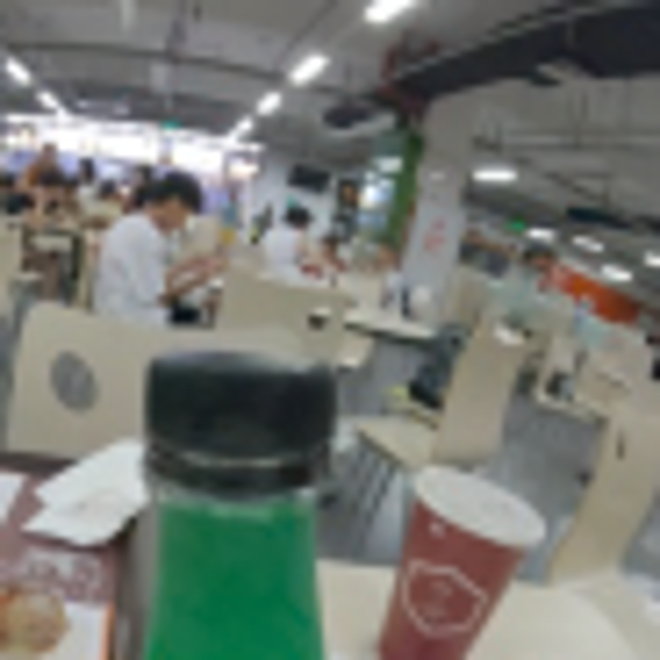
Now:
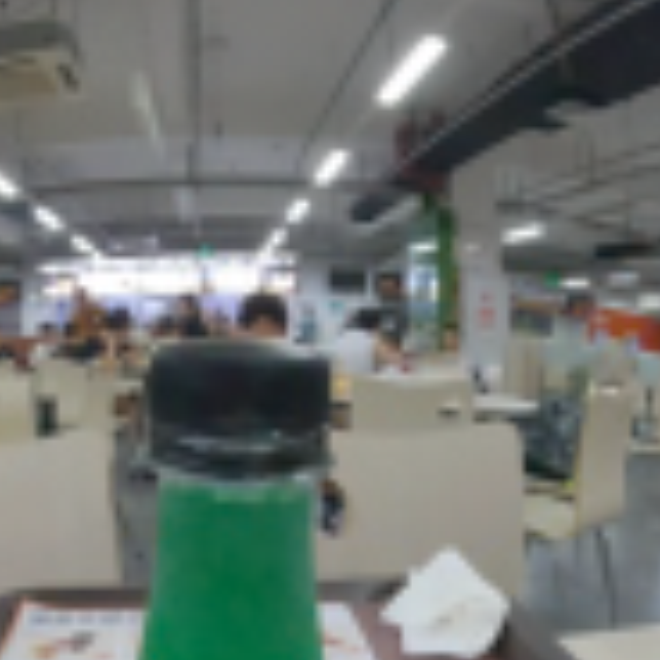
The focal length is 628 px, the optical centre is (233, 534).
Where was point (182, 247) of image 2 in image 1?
[150, 118]
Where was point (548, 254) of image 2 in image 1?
[516, 201]
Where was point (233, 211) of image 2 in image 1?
[207, 93]
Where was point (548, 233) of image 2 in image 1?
[520, 181]
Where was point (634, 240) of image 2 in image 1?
[609, 211]
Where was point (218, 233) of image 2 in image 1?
[189, 110]
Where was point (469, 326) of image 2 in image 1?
[414, 248]
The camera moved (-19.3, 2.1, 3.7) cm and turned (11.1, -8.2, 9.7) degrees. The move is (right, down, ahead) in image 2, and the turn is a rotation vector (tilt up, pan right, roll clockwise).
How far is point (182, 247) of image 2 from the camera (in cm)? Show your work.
In image 1: (150, 118)
Lens distortion: too large to triangulate
Depth ≈ 716.9 cm
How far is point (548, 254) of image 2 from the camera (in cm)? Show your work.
In image 1: (516, 201)
Lens distortion: too large to triangulate
Depth ≈ 700.2 cm
